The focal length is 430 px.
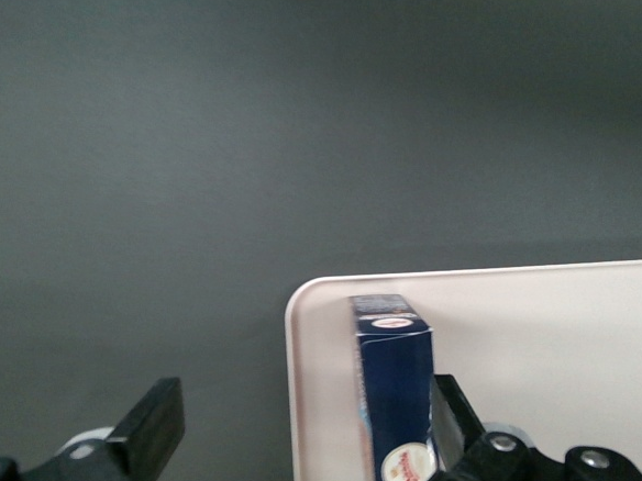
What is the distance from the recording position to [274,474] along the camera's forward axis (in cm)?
37.0

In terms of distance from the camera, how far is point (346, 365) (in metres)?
0.364

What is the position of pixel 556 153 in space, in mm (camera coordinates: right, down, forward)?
(204, -76, 360)

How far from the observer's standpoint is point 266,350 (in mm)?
367

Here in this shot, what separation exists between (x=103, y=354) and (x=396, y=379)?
26.2cm

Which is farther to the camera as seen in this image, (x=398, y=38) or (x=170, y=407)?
(x=398, y=38)

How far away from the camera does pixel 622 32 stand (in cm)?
35.7

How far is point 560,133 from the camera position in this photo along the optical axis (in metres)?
0.360

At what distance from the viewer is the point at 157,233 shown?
1.196 feet

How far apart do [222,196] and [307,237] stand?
0.262ft

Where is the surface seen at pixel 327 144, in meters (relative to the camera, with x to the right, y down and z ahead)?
(0.005, -0.081, 0.361)

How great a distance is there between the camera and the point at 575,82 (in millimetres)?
358

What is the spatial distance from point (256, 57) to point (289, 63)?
0.028m

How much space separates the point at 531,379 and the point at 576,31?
11.96 inches

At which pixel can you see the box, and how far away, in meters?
(396, 404), 0.240 meters

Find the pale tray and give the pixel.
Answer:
(574, 334)

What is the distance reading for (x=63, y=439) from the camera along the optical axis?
0.370 metres

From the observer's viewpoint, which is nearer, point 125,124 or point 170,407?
point 170,407
